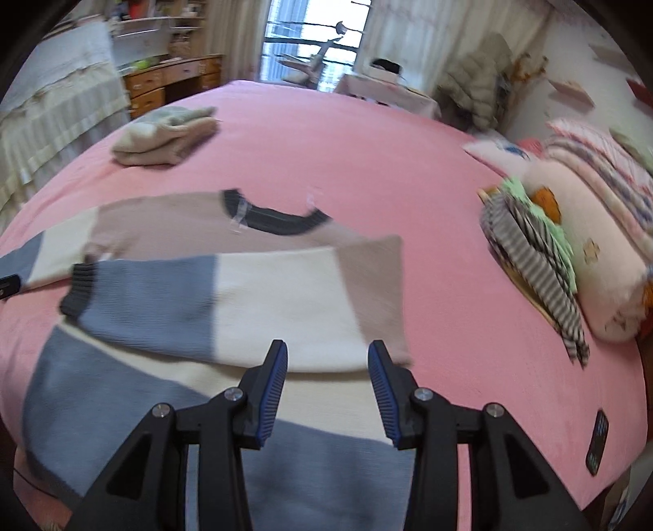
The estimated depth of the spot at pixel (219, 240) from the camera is 12 inches.
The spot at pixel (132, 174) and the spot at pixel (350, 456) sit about 24 inches from each other.
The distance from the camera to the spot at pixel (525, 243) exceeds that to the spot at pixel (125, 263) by 6 inches.
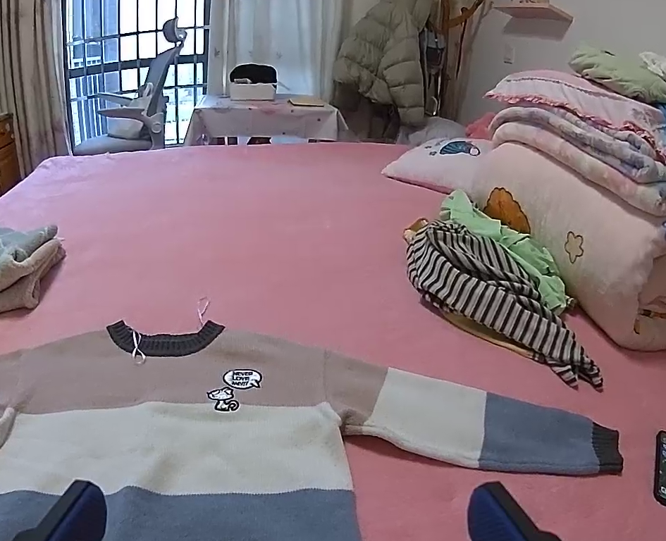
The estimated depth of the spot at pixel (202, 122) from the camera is 73 inches.
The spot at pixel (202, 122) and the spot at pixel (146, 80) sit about 28 inches from each other.
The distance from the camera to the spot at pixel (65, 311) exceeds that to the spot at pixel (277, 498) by 10 inches.
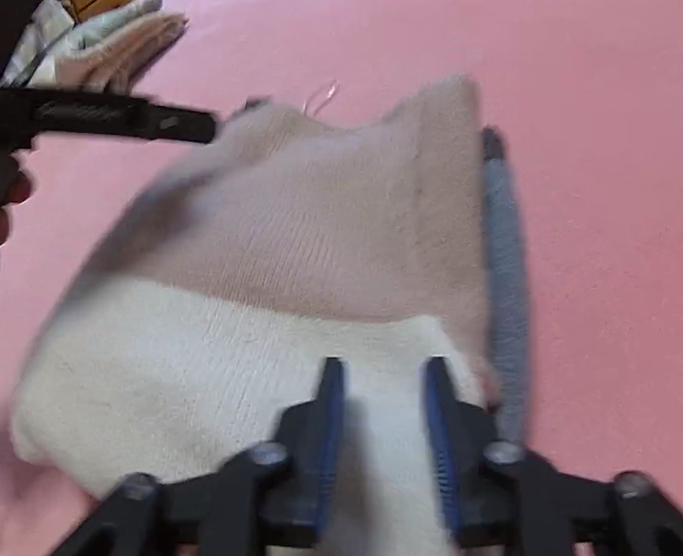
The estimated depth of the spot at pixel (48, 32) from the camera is 39 inches.
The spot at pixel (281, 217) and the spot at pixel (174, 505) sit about 5 inches from each other.
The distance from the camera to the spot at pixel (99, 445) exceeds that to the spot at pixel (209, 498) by 2 inches.
